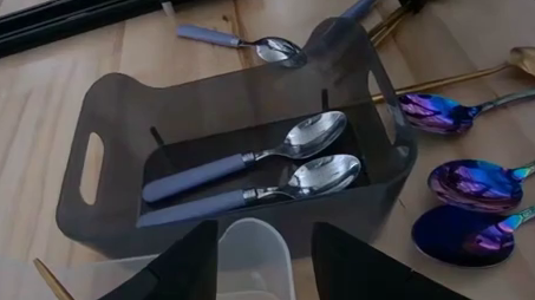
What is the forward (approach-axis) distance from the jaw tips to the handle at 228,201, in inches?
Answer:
about 6.0 in
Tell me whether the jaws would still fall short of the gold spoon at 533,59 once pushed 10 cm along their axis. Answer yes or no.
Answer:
yes
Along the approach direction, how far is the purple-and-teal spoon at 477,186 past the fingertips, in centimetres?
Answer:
about 11.2 cm
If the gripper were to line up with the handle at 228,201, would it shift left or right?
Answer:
left
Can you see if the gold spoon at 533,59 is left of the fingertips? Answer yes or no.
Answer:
no
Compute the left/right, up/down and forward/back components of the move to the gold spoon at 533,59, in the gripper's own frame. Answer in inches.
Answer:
8.2 in right; 1.6 in up; 7.8 in forward
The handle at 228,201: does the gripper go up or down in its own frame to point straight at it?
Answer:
down
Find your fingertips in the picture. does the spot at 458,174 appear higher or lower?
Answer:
higher
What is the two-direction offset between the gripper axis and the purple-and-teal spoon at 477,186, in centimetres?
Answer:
13.1 cm right; 2.7 cm down
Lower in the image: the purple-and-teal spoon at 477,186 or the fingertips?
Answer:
the fingertips
